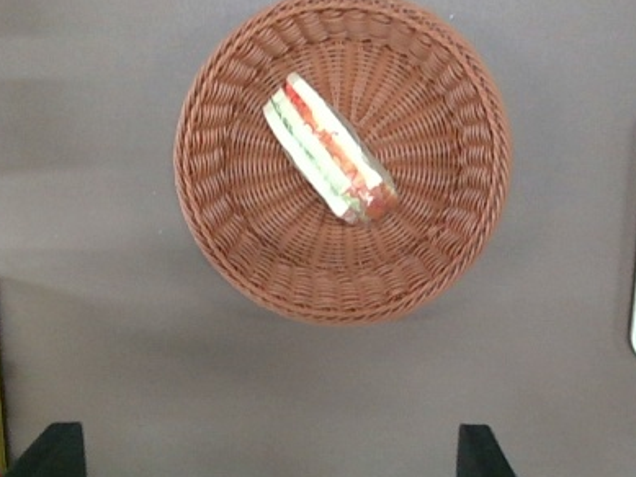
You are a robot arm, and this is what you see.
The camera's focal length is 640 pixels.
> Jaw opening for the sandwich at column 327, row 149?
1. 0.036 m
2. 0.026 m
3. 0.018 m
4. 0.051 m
4.
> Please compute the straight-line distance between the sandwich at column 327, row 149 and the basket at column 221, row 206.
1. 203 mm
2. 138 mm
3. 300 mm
2.
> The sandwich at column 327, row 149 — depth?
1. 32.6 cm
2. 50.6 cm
2.
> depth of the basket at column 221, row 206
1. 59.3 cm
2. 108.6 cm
1.
